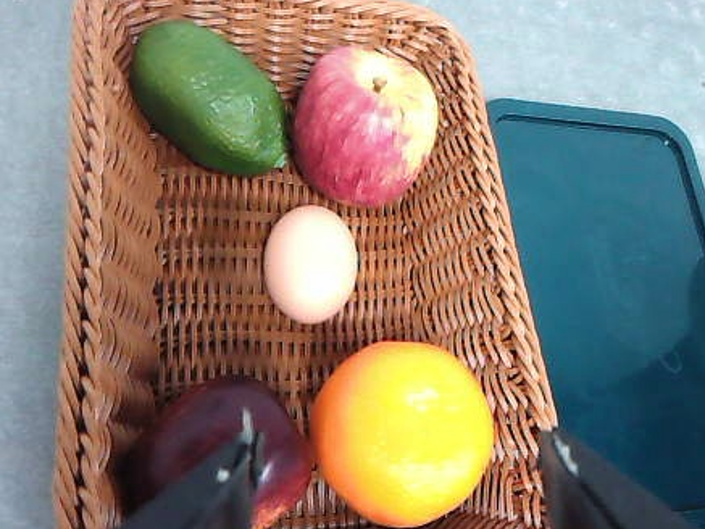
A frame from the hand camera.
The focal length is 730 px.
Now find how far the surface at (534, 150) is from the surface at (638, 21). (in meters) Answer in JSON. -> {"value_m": 0.178}
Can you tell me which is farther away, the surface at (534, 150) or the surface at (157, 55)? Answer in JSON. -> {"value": "surface at (534, 150)"}
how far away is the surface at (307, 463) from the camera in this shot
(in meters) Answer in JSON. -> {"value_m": 0.287}
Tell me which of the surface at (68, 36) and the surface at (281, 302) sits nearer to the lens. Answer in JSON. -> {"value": "surface at (281, 302)"}
